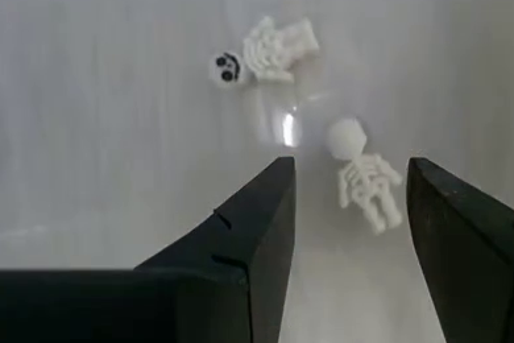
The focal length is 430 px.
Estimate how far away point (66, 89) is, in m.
0.150
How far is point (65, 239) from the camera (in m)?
0.148
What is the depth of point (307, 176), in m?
0.138
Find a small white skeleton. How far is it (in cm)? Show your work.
Position in the image: (368, 177)
Edge pixels: (356, 120), (378, 233)
Size in pixels = √((378 − 356)² + (233 − 120)²) = 115 px
Physical size ≈ 3.6 cm
Distance = focal length × physical size / size in pixels = 430 × 3.6 / 115 = 13.5 cm
